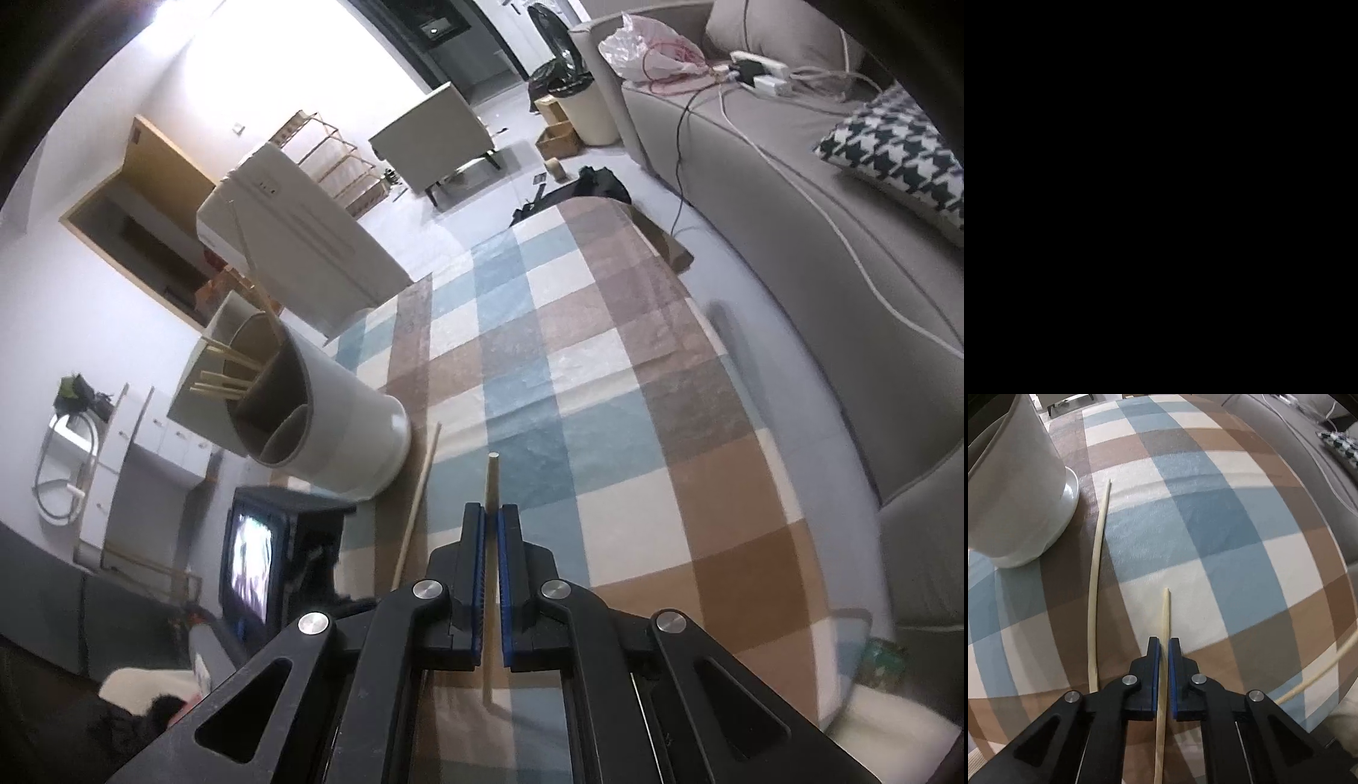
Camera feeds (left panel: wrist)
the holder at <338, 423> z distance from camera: 280mm
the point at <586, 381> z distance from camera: 280mm
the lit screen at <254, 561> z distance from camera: 133mm
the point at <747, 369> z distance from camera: 520mm
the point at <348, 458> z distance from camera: 296mm
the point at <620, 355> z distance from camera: 273mm
